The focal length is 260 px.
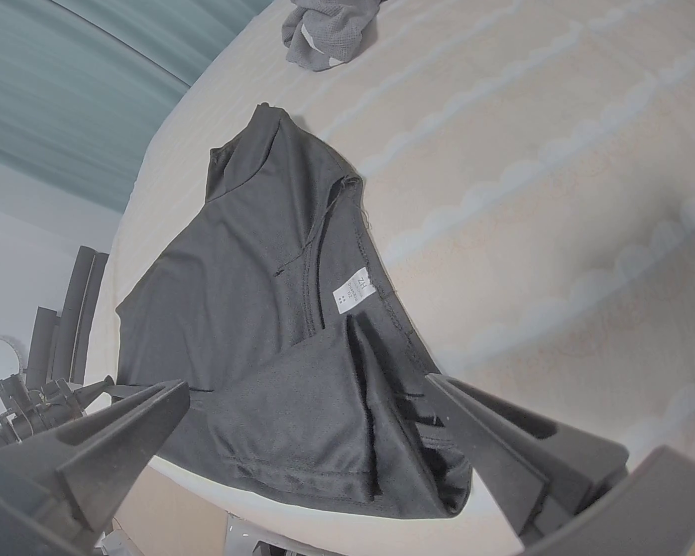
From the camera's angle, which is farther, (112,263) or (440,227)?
(112,263)

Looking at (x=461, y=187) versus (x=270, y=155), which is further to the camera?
(x=270, y=155)

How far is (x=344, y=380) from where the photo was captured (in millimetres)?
156

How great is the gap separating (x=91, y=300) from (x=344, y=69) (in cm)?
249.2

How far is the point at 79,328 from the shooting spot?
138.1 centimetres

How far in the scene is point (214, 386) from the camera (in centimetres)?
23.1

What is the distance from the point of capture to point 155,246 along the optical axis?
0.443m

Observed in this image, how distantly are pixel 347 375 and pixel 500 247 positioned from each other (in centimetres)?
11.6

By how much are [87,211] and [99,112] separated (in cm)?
115.3

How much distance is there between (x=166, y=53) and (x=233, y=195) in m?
1.396

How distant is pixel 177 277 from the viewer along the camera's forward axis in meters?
0.328

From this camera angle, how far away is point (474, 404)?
0.238 ft

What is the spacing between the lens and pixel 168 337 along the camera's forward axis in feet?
1.005

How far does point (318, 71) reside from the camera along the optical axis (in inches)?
11.03

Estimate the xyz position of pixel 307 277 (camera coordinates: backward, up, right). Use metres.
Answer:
(-0.201, 0.001, -0.031)

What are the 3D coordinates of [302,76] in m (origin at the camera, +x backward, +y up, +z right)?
(-0.299, 0.285, -0.054)

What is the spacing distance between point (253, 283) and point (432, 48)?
0.293m

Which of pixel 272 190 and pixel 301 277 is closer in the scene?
pixel 301 277

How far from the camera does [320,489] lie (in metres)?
0.141

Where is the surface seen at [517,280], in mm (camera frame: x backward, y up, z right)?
(-131, -3, 92)

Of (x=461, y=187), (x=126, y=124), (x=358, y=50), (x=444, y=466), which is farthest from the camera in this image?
(x=126, y=124)

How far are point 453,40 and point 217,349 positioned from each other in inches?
15.35

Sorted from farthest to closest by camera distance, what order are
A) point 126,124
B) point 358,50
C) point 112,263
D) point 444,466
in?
point 126,124
point 112,263
point 358,50
point 444,466
